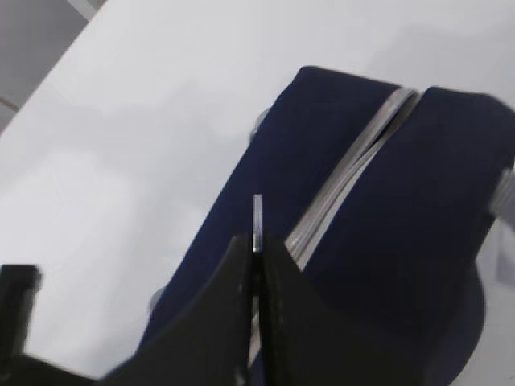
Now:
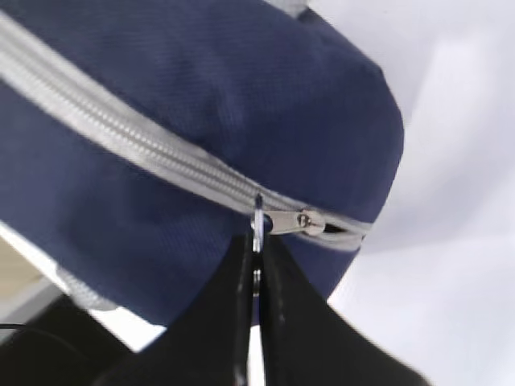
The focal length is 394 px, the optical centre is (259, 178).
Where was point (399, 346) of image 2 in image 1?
out of view
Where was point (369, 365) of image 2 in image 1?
on the gripper
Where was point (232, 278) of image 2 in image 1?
on the gripper
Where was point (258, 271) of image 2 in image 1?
on the gripper
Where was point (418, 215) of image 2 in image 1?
out of view
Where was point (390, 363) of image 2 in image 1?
on the gripper
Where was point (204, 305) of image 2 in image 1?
on the gripper
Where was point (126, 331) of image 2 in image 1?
out of view
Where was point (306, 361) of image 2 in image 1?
on the gripper
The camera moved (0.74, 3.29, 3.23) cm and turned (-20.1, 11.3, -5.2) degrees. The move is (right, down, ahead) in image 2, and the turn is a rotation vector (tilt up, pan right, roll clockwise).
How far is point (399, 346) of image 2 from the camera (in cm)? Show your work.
Same point in image 1: out of view, so can't triangulate
Estimated depth ≈ 32.1 cm
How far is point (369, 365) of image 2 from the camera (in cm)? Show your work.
Same point in image 1: it moves with the camera, so can't triangulate
Estimated depth ≈ 6.0 cm
